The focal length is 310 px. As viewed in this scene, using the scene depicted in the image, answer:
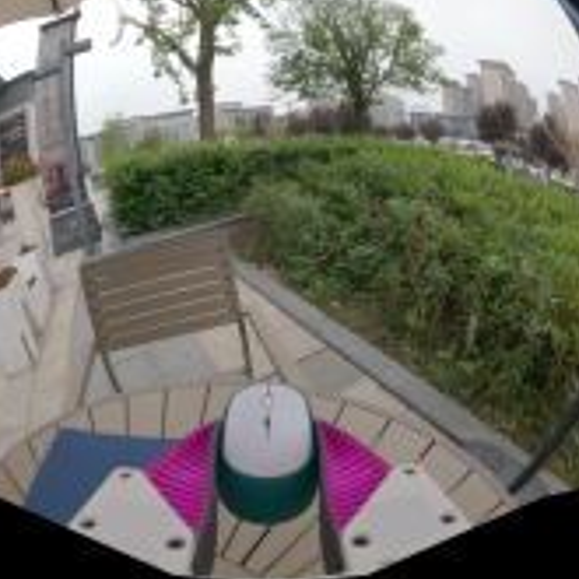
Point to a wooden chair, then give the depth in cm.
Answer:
[166, 296], 85.6 cm

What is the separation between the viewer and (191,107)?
429.2 cm

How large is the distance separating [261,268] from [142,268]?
189.4 cm

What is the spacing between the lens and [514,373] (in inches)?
40.17

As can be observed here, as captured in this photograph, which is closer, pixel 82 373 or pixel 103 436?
pixel 103 436

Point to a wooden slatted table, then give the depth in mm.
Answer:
(212, 408), 410 mm

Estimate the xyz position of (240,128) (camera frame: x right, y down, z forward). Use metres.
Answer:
(-0.805, -2.813, 4.757)

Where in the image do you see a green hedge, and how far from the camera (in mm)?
(440,250), 1507 mm

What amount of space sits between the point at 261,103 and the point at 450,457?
18.416 ft

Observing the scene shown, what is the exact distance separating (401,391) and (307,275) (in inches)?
43.59

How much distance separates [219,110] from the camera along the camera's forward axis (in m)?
4.452

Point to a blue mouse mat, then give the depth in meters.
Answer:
(71, 471), 0.277 meters

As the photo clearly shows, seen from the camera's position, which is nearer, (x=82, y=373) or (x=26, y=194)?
(x=82, y=373)

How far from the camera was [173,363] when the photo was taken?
63.10 inches

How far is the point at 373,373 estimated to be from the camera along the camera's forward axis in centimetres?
146.1

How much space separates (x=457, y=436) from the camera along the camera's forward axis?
106.7cm

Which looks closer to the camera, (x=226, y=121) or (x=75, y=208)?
(x=75, y=208)

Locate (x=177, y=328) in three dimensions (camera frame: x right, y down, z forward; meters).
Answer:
(-0.334, 0.113, 0.869)

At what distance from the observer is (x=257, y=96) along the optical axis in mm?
4585

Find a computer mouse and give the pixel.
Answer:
[268,450]

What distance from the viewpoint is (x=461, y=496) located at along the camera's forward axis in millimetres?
248

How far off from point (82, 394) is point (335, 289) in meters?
1.729
